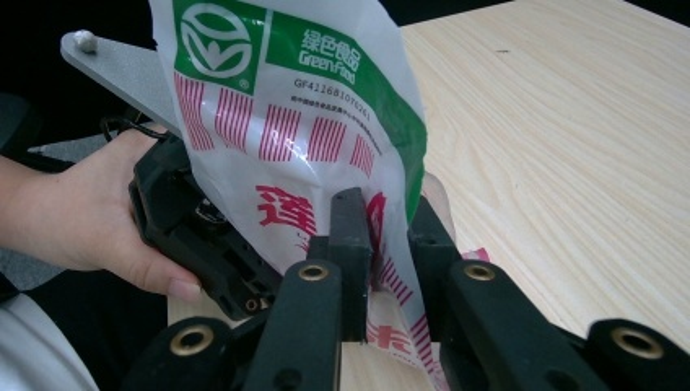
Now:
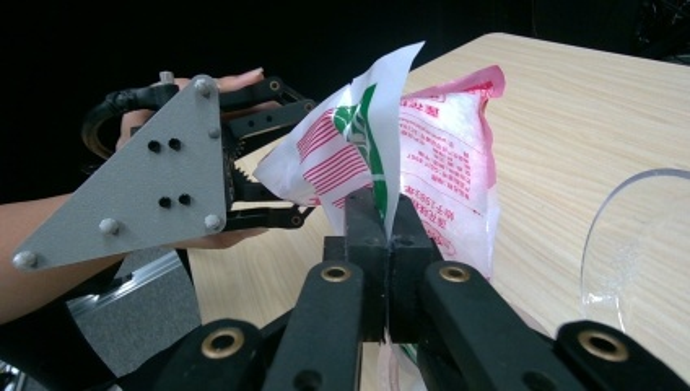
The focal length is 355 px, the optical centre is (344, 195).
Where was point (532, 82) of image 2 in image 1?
[630, 59]
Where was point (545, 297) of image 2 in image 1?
hidden
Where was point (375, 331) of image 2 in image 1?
on the gripper
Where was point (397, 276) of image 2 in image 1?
on the gripper
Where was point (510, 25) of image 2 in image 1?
out of view
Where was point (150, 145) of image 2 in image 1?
moved
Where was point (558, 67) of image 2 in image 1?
[667, 48]
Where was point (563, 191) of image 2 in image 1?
[658, 207]
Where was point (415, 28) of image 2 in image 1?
out of view
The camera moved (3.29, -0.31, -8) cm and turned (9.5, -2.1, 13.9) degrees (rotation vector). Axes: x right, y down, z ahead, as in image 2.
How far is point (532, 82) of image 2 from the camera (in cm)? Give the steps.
Same point in image 1: (630, 59)
Lens distortion: small
With the camera's turn undone = (630, 59) rotated by (-9.5, 2.1, -13.9) degrees = (600, 57)
Shift in x = 600 - 532 = 68 px
Pixels from centre = 600 - 344 = 256 px
Depth = (focal length * move right - pixels from centre * move ahead) / shift = (355 * 3.29 - 256 * (-8)) / 68 = (1167.95 - (-2048)) / 68 = 3215.95 / 68 = 47.3 cm
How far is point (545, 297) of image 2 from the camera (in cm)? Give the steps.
Same point in image 1: hidden, so can't triangulate
Depth ~ 25.6 cm
